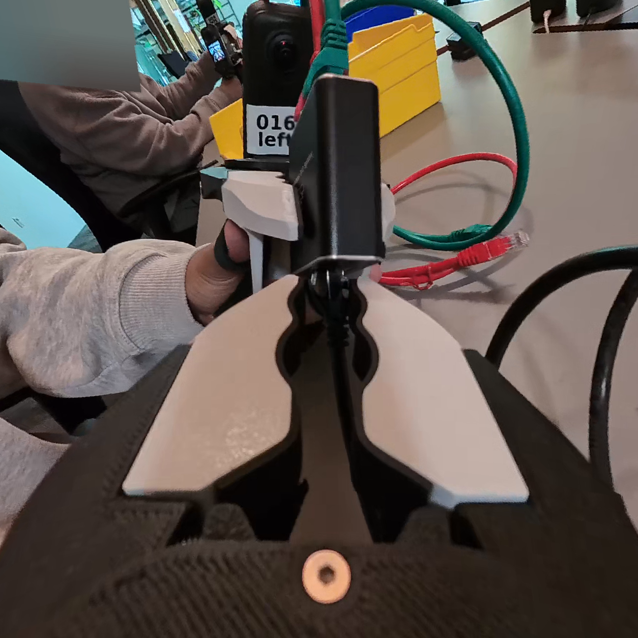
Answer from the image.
I need to know which of the point at (392, 62) and the grey sleeve seen at (10, 316) is farther from the camera.
The point at (392, 62) is more distant.

I need to know which of the point at (301, 142) and the point at (168, 276) is farther from the camera.
The point at (168, 276) is more distant.

I need to know which of the point at (344, 192) and the point at (422, 155) is farther from the camera.
The point at (422, 155) is more distant.

I need to know which of the point at (232, 142) and the point at (256, 484) is farther from the camera.
The point at (232, 142) is more distant.

In three-dimensional space, how far apart are the grey sleeve seen at (10, 316) and the point at (344, 192)? No need to be exact.
Roughly 33 cm.

